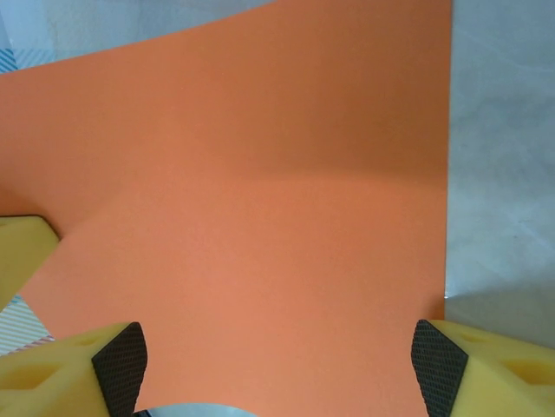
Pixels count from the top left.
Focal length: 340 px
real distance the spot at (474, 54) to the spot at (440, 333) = 6 cm
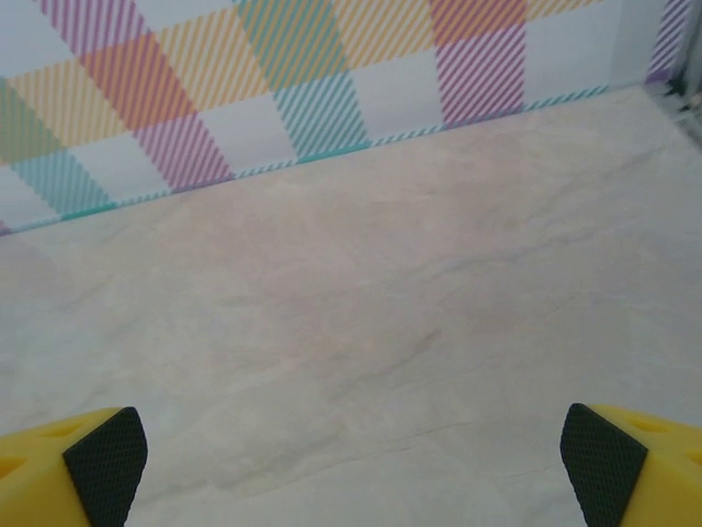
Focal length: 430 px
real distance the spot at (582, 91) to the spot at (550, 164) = 13 cm
